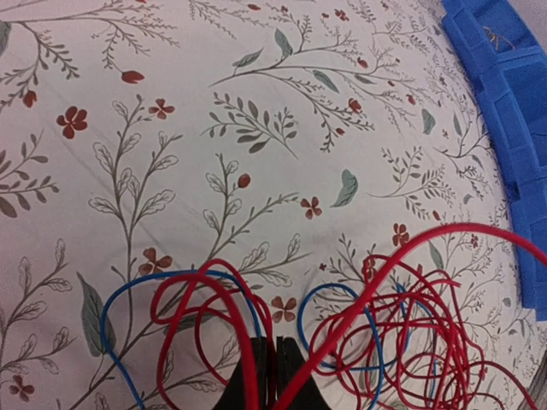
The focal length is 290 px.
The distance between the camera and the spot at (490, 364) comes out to 18 cm.
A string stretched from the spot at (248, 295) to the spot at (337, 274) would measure 5 cm.
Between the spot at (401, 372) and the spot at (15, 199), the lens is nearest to the spot at (15, 199).
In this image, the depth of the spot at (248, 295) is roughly 12 cm.
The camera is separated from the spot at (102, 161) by 12 cm.
